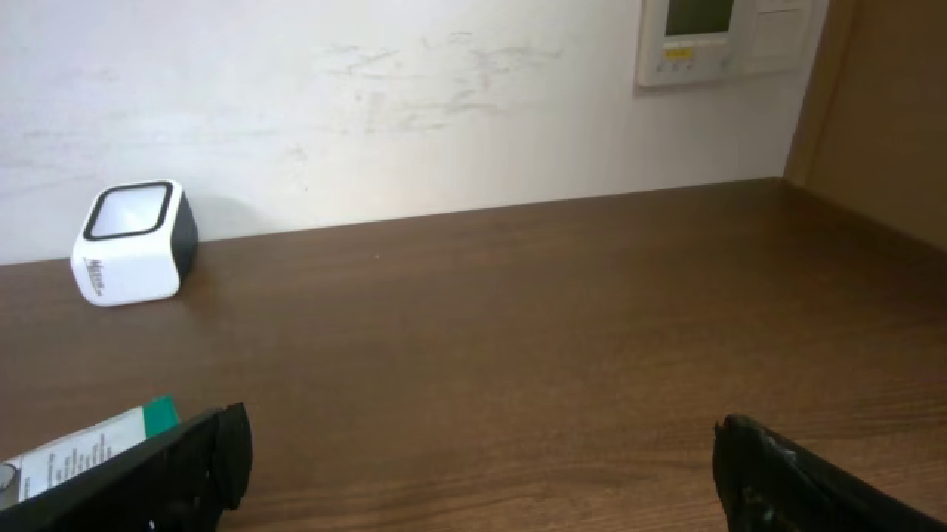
The left-right offset of the pale green packet with respect to the end effector is 10.1 inches to the left.
The axial distance from the jaws to the pale green packet is 5.2 inches.
To aim directly at the pale green packet, the end effector must shift, in its own camera frame, down.
